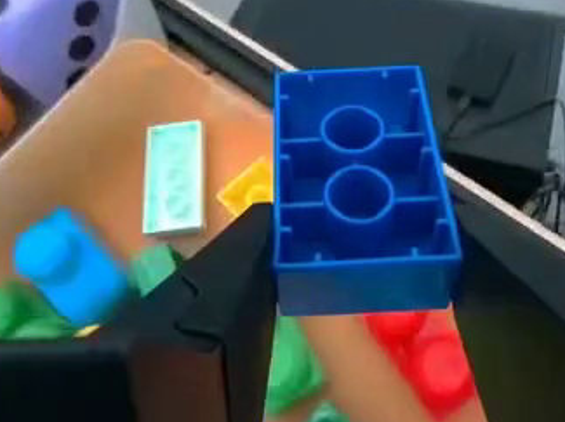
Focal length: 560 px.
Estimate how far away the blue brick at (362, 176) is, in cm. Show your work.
Actual size ≈ 4.7 cm
Edges: (358, 69), (369, 313)
Size in pixels = √((369 - 358)² + (313 - 69)²) = 244 px
Depth = focal length · actual size / size in pixels = 560 · 4.7 / 244 = 10.8 cm
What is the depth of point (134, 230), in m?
0.307
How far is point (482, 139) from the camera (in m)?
0.688
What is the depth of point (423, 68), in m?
0.740
